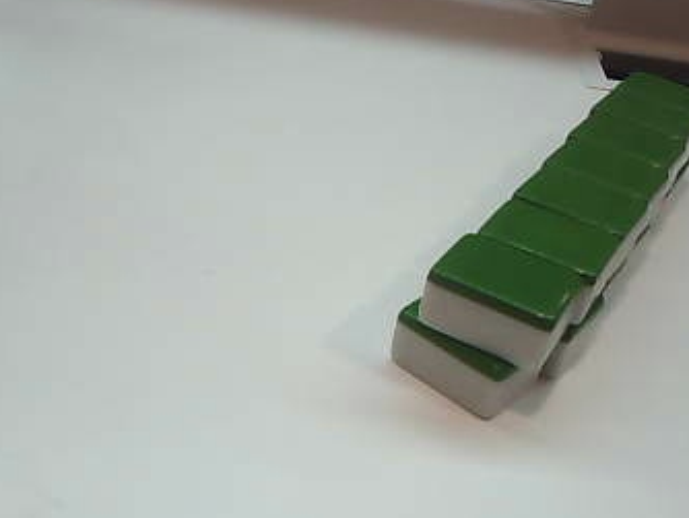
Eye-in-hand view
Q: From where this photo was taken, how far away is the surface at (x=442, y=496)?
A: 27.6cm
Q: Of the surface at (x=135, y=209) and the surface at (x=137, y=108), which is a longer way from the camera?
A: the surface at (x=137, y=108)
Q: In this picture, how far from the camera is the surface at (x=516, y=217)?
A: 33.6cm
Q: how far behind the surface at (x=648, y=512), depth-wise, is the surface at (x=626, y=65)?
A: 33.2cm
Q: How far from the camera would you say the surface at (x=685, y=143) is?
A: 40.8cm
